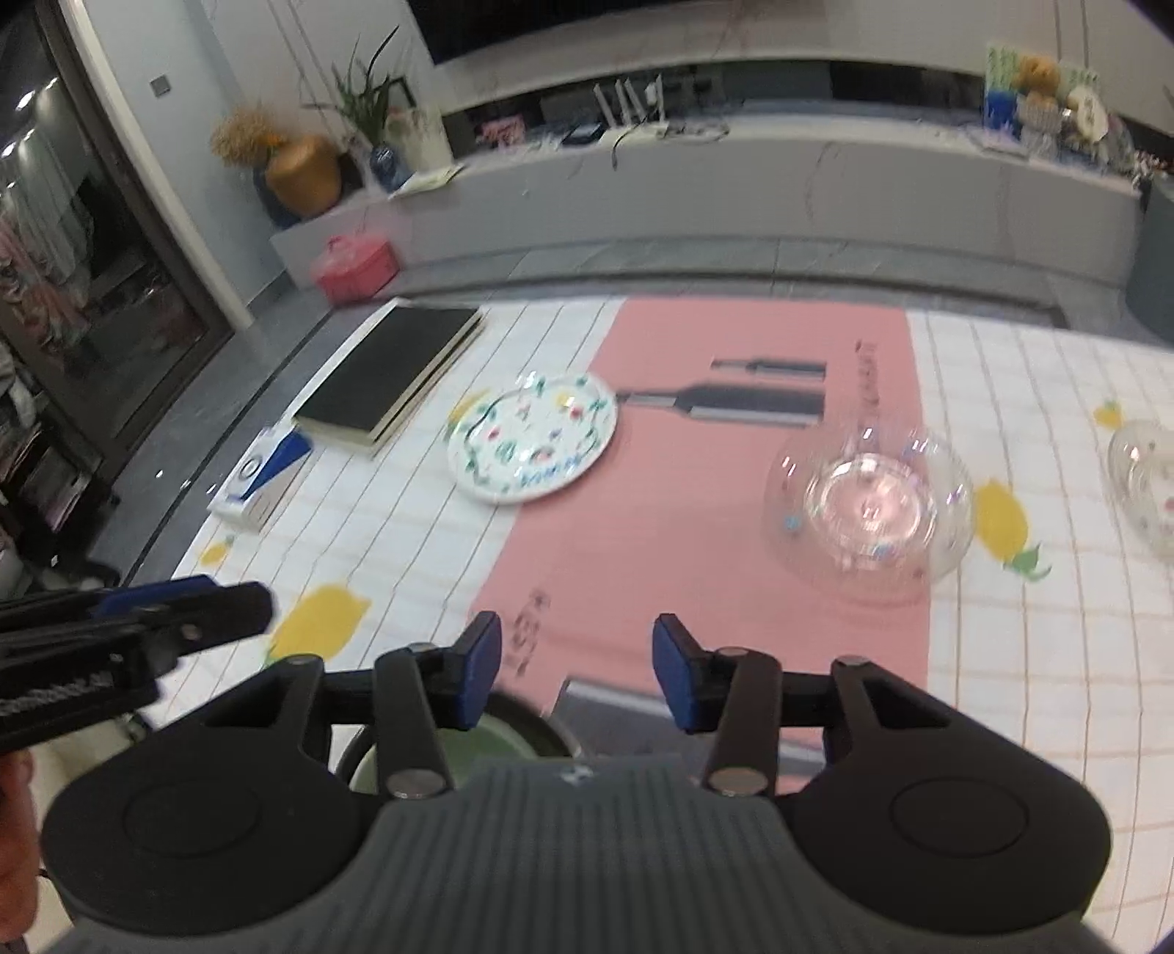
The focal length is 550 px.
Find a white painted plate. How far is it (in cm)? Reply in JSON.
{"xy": [527, 439], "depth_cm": 46.9}
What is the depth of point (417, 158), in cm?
170.2
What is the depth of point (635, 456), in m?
0.430
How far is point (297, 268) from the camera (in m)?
2.129
